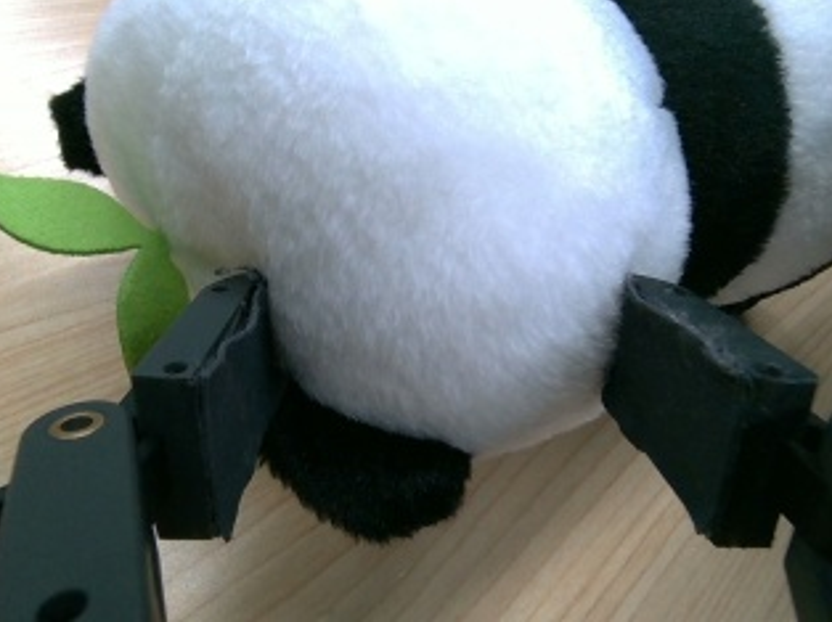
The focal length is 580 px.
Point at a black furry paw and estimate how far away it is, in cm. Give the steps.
Position in the image: (380, 483)
Opposite edges: (341, 528), (378, 429)
Apparent span = sqrt((378 - 341)^2 + (528 - 429)^2) = 106 px
Actual span: about 1.6 cm
Depth = focal length * actual span / apparent span = 580 * 1.6 / 106 = 8.8 cm
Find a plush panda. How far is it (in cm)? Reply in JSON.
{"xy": [454, 152], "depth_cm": 9.5}
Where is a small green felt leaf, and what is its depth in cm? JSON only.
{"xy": [56, 213], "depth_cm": 12.7}
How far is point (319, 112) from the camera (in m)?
0.092
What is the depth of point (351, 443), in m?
0.092
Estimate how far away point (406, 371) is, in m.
0.099
